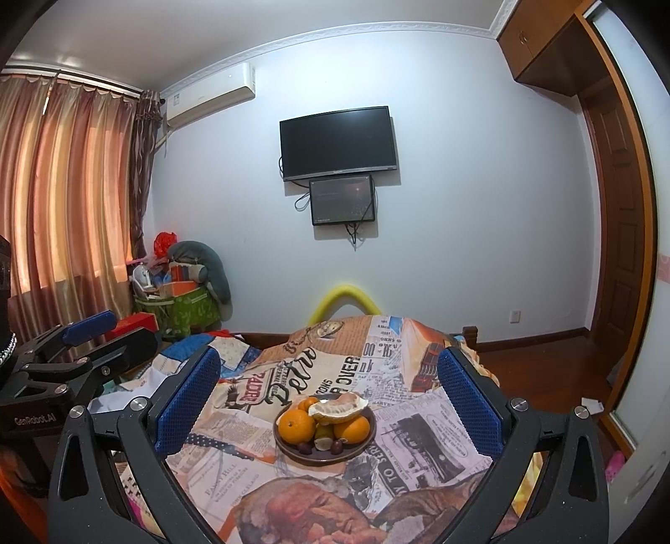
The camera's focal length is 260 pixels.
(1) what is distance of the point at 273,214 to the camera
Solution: 172.2 cm
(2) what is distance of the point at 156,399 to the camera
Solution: 6.8 cm
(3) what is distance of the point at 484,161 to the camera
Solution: 135.3 cm
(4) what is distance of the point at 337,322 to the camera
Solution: 91.0 cm
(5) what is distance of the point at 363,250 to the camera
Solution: 164.9 cm
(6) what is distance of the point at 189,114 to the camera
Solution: 161.0 cm
